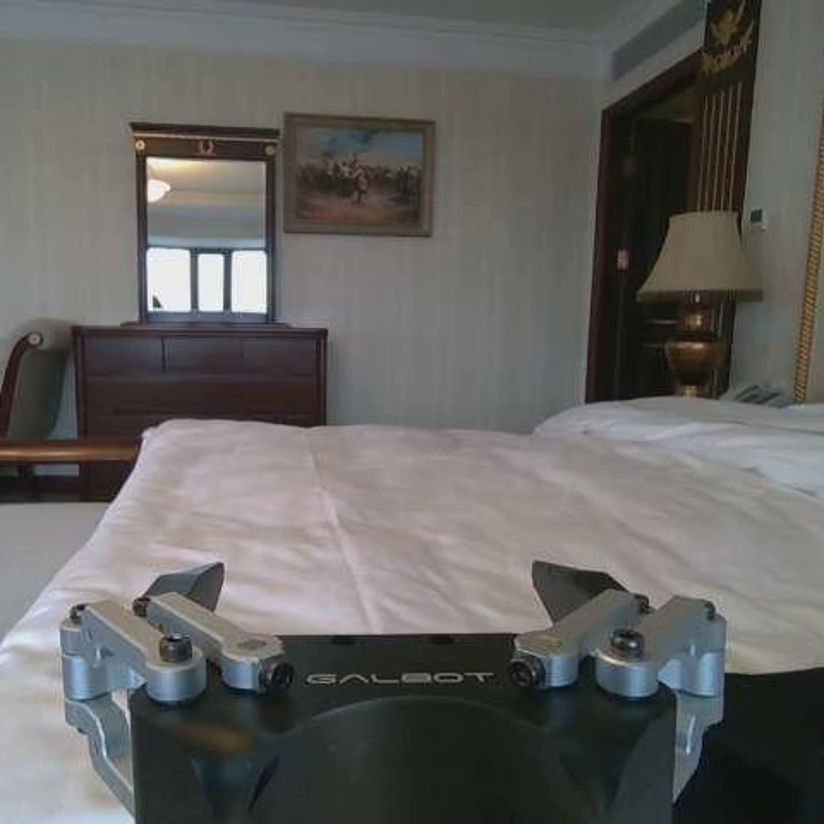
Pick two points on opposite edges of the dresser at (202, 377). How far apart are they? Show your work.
Physical span ≈ 113.4 cm
Edges: (75, 382), (326, 374)
Apparent span = √((326 − 75)² + (382 − 374)²) = 251 px
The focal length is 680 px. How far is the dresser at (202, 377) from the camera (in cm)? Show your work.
Distance = focal length × physical span / apparent span = 680 × 113.4 / 251 = 307.2 cm
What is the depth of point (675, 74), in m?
3.07
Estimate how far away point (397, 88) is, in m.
3.55
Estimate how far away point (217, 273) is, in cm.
351.6
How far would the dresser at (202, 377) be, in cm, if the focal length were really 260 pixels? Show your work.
Distance = focal length × physical span / apparent span = 260 × 113.4 / 251 = 117.5 cm
